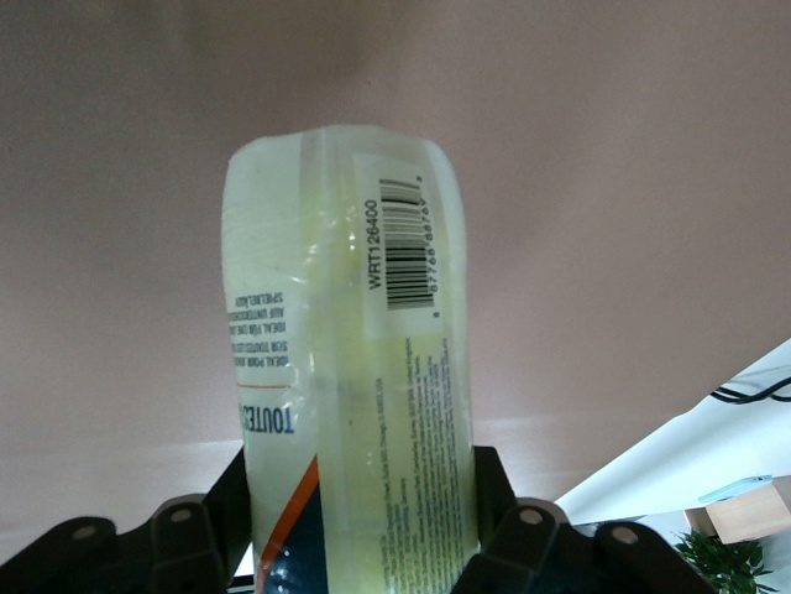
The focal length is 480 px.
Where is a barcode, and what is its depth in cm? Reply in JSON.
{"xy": [410, 281], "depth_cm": 12.2}
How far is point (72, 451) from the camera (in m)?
0.42
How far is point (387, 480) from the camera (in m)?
0.12
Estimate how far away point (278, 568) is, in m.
0.12
